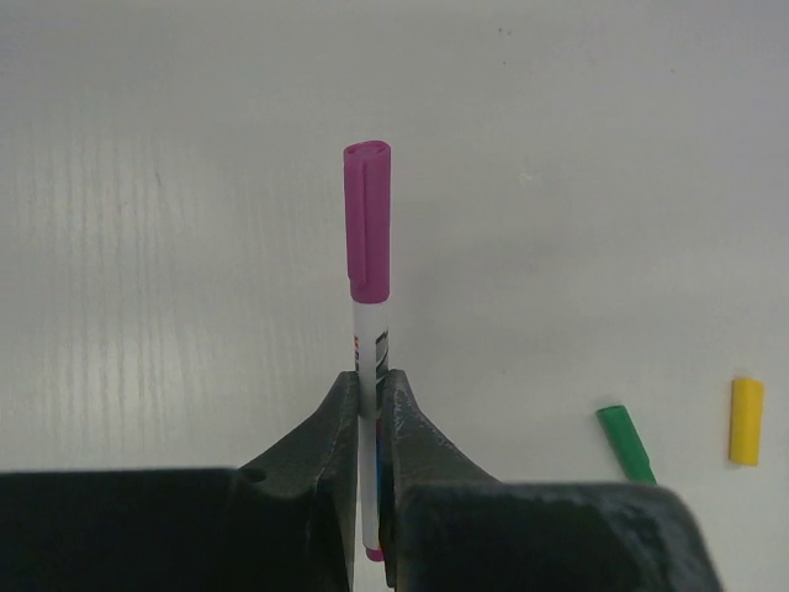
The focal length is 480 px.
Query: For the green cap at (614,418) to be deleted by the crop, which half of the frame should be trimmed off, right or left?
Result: Right
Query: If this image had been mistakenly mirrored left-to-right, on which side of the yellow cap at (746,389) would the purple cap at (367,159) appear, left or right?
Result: Right
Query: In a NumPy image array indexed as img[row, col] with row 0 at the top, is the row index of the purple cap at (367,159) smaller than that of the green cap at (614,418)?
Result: Yes
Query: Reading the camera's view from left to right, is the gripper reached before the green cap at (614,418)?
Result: Yes
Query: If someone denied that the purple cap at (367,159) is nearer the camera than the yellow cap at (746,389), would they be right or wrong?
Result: Wrong
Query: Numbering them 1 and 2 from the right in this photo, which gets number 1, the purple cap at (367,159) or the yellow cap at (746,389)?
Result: The yellow cap
